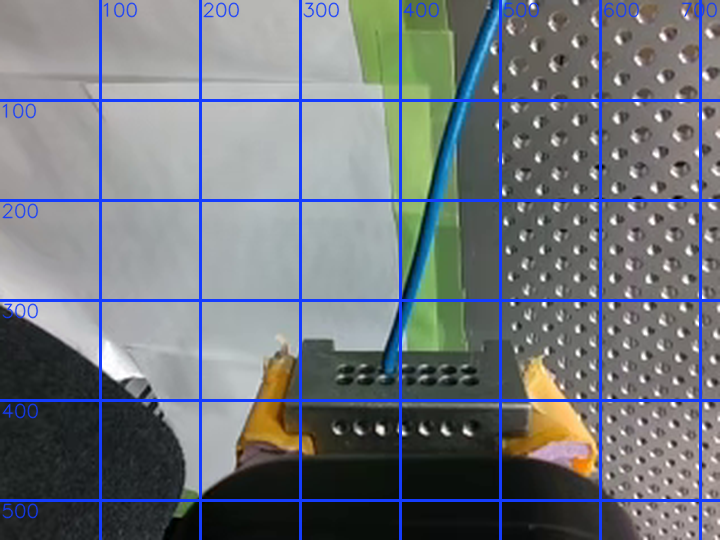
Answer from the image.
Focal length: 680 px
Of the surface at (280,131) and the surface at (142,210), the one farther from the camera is the surface at (142,210).
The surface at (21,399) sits 574 mm from the camera.
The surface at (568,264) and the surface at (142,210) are 297 mm apart.
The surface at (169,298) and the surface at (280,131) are 203 mm apart.
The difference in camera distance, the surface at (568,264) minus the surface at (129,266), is -138 mm.
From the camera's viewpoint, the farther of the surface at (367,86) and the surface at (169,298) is the surface at (169,298).
